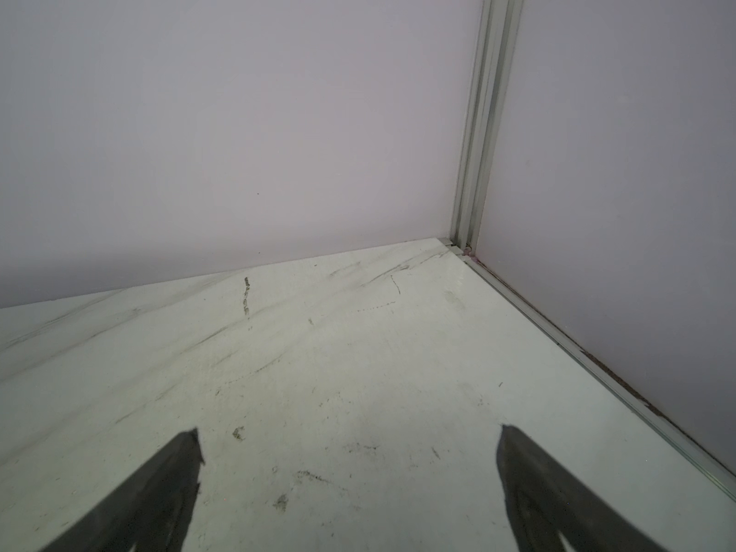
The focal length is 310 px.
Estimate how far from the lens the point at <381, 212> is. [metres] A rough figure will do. 0.46m.
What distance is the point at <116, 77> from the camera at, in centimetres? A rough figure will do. 28cm.
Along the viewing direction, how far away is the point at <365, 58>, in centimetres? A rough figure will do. 35cm.
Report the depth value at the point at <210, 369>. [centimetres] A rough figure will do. 26cm.
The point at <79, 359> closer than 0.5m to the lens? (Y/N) Y.
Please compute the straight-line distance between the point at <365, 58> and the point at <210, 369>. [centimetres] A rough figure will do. 35cm.
